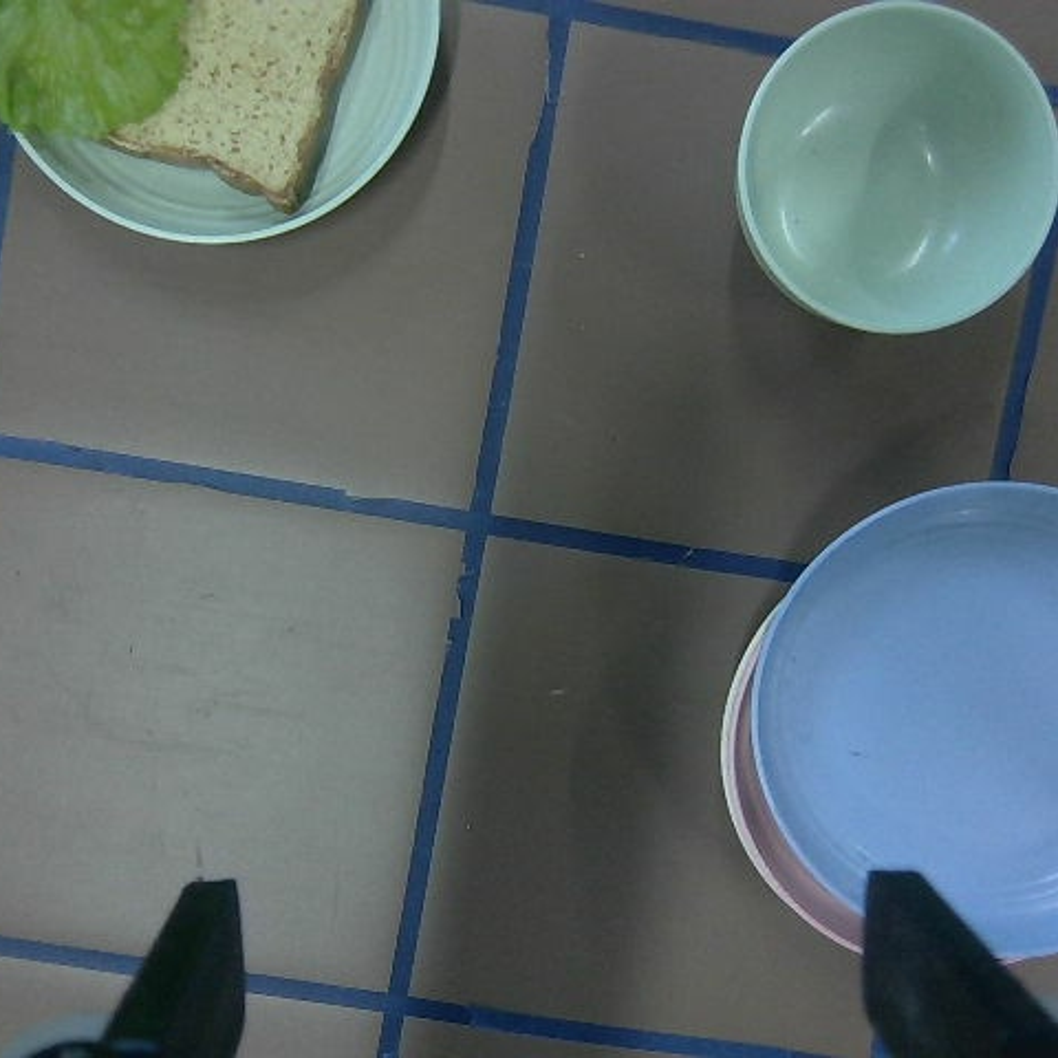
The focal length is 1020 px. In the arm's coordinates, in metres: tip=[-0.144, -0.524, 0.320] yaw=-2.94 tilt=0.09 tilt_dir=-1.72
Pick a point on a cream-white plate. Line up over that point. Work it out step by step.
Cream-white plate: pixel (179, 203)
Going straight down, the gripper lands at: (477, 635)
Offset right in the picture ≈ -0.130 m
Offset up in the picture ≈ 0.202 m
Picture right, in the arm's axes = (cos(yaw), sin(yaw)) = (cos(-2.94), sin(-2.94)) = (-0.980, -0.200)
Picture up, in the arm's axes = (-sin(yaw), cos(yaw)) = (0.200, -0.980)
Move = offset right × picture right + offset up × picture up = -0.130 × (-0.980, -0.200) + 0.202 × (0.200, -0.980) = (0.168, -0.172) m
New position = tip + move = (-0.144, -0.524) + (0.168, -0.172) = (0.024, -0.696) m
Distance to move = √(0.168² + (-0.172)²) = 0.240 m
Already lined up (within 0.02 m)? 0.240 ≥ 0.02, so no
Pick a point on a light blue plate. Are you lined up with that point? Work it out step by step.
Light blue plate: pixel (962, 673)
Going straight down, the gripper lands at: (477, 635)
Offset right in the picture ≈ 0.231 m
Offset up in the picture ≈ -0.024 m
Picture right, in the arm's axes = (cos(yaw), sin(yaw)) = (cos(-2.94), sin(-2.94)) = (-0.980, -0.200)
Picture up, in the arm's axes = (-sin(yaw), cos(yaw)) = (0.200, -0.980)
Move = offset right × picture right + offset up × picture up = 0.231 × (-0.980, -0.200) + (-0.024) × (0.200, -0.980) = (-0.231, -0.023) m
New position = tip + move = (-0.144, -0.524) + (-0.231, -0.023) = (-0.375, -0.547) m
Distance to move = √((-0.231)² + (-0.023)²) = 0.232 m
Lined up (within 0.02 m)? 0.232 ≥ 0.02, so no
